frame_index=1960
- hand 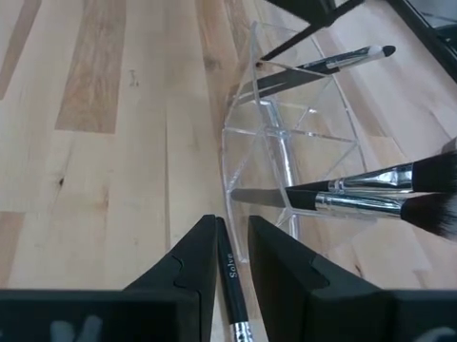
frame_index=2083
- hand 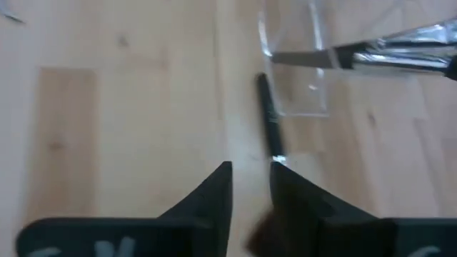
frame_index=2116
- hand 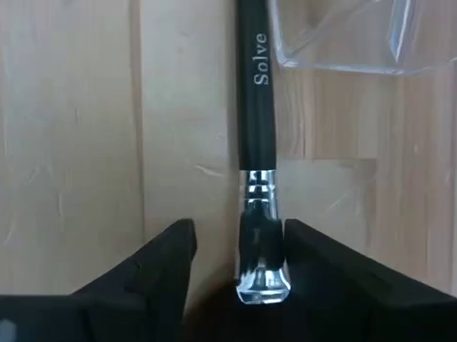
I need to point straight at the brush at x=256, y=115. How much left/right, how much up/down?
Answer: right 0.004 m, up 0.040 m
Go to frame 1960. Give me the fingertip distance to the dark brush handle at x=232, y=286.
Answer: 0.111 m
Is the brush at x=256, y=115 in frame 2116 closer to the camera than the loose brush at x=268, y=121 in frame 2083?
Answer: yes
